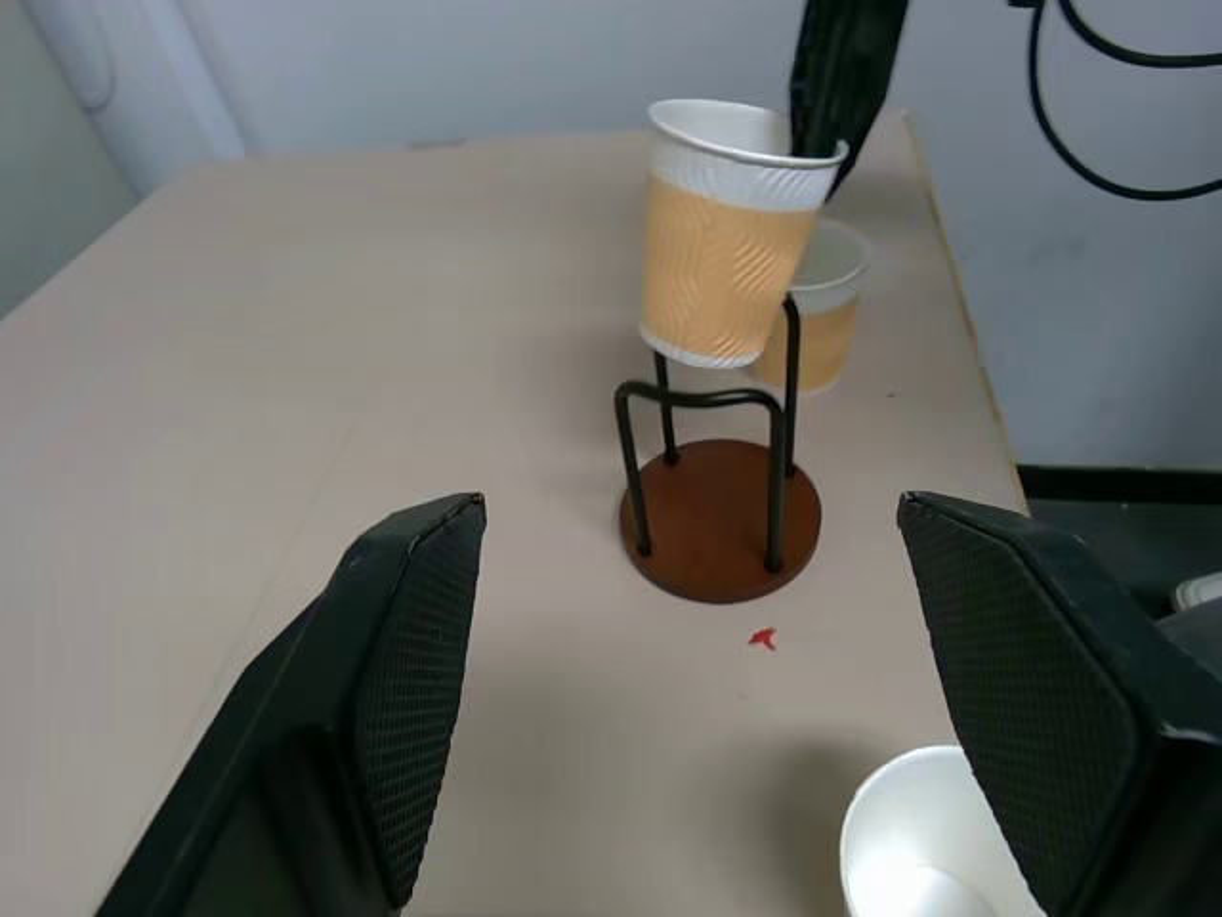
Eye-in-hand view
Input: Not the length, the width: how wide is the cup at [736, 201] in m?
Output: 0.064 meters
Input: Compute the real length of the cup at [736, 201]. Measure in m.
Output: 0.105 meters
